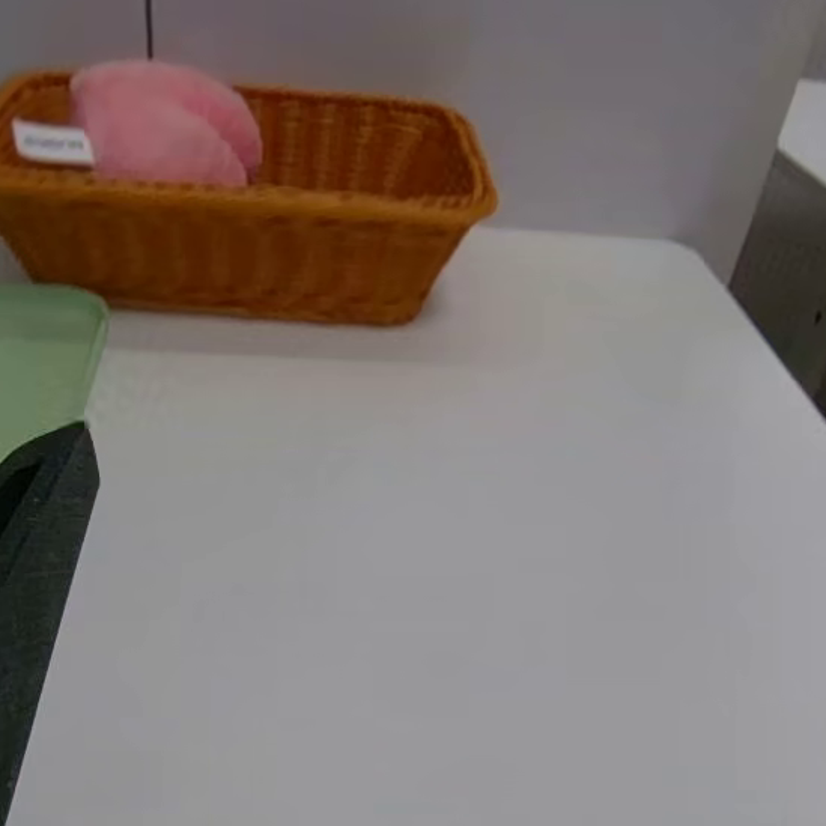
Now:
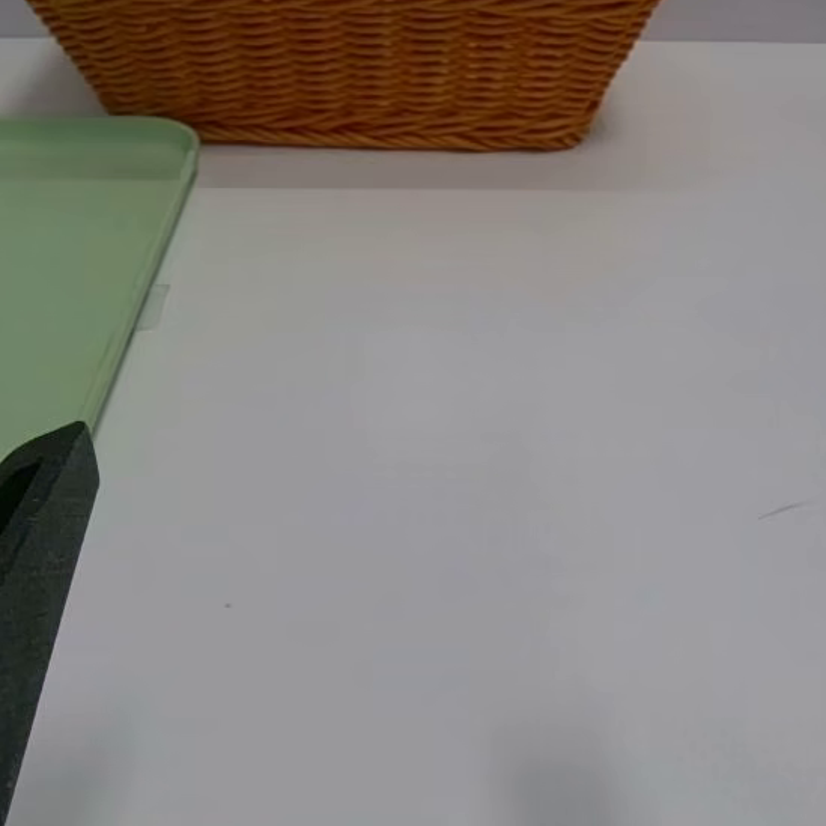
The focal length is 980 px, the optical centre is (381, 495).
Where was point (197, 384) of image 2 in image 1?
[114, 522]
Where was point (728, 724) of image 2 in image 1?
[478, 773]
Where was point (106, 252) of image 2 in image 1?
[36, 406]
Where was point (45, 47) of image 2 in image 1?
out of view
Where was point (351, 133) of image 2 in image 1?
[232, 306]
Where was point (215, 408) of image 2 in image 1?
[128, 542]
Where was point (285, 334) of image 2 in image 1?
[180, 482]
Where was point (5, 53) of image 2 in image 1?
out of view
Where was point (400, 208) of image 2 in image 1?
[270, 375]
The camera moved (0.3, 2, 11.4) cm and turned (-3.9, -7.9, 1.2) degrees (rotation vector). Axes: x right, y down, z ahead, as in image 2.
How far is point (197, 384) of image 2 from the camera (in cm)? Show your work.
Match in image 1: (114, 522)
Lens distortion: small
Without the rotation = (114, 522) rotated by (3.9, 7.9, -1.2) degrees = (255, 459)
Shift in y = 459 - 384 = 75 px
Pixels from centre = 459 - 495 = -36 px
Depth = (focal length * move down - pixels from centre * move ahead) / shift = (980 * 2 - (-36) * 11.4) / 75 = (1960 - (-410.4)) / 75 = 2370.4 / 75 = 31.6 cm
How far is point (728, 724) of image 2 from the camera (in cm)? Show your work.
Match in image 1: (478, 773)
Lens distortion: small
Without the rotation = (478, 773) rotated by (3.9, 7.9, -1.2) degrees = (620, 704)
Shift in x = 620 - 728 = -108 px
Pixels from centre = 620 - 381 = 239 px
Depth = (focal length * move right - pixels from centre * move ahead) / shift = (980 * 0.3 - 239 * 11.4) / (-108) = (294 - 2724.6) / (-108) = -2430.6 / (-108) = 22.5 cm
